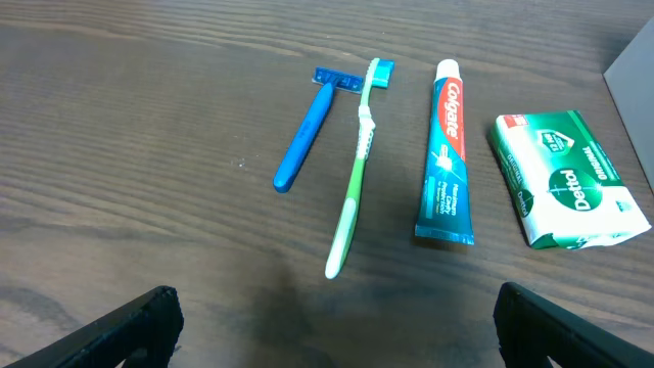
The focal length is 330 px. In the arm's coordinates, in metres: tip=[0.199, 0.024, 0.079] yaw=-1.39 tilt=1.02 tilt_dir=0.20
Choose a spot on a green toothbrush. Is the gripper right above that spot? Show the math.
Green toothbrush: pixel (380, 70)
Going straight down, the gripper lands at: (330, 344)
Offset right in the image: about 0.039 m
Offset up in the image: about 0.197 m
Image right, in the arm's axes = (cos(yaw), sin(yaw)) = (cos(-1.39), sin(-1.39)) = (0.180, -0.984)
Image up, in the arm's axes = (-sin(yaw), cos(yaw)) = (0.984, 0.180)
Move = offset right * image right + offset up * image up = 0.039 * (0.180, -0.984) + 0.197 * (0.984, 0.180) = (0.201, -0.003) m
Target = tip + move = (0.199, 0.024) + (0.201, -0.003) = (0.400, 0.021) m
Distance to move = sqrt(0.201^2 + (-0.003)^2) = 0.201 m
Lined up (within 0.02 m)? 0.201 >= 0.02, so no
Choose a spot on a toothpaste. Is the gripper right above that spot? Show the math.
Toothpaste: pixel (444, 224)
Going straight down, the gripper lands at: (330, 344)
Offset right in the image: about 0.066 m
Offset up in the image: about 0.063 m
Image right, in the arm's axes = (cos(yaw), sin(yaw)) = (cos(-1.39), sin(-1.39)) = (0.180, -0.984)
Image up, in the arm's axes = (-sin(yaw), cos(yaw)) = (0.984, 0.180)
Move = offset right * image right + offset up * image up = 0.066 * (0.180, -0.984) + 0.063 * (0.984, 0.180) = (0.074, -0.054) m
Target = tip + move = (0.199, 0.024) + (0.074, -0.054) = (0.273, -0.030) m
Distance to move = sqrt(0.074^2 + (-0.054)^2) = 0.092 m
Lined up (within 0.02 m)? 0.092 >= 0.02, so no
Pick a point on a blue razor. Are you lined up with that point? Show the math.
Blue razor: pixel (334, 80)
Going straight down, the gripper lands at: (330, 344)
Offset right in the image: about 0.002 m
Offset up in the image: about 0.189 m
Image right, in the arm's axes = (cos(yaw), sin(yaw)) = (cos(-1.39), sin(-1.39)) = (0.180, -0.984)
Image up, in the arm's axes = (-sin(yaw), cos(yaw)) = (0.984, 0.180)
Move = offset right * image right + offset up * image up = 0.002 * (0.180, -0.984) + 0.189 * (0.984, 0.180) = (0.186, 0.032) m
Target = tip + move = (0.199, 0.024) + (0.186, 0.032) = (0.385, 0.056) m
Distance to move = sqrt(0.186^2 + 0.032^2) = 0.189 m
Lined up (within 0.02 m)? 0.189 >= 0.02, so no
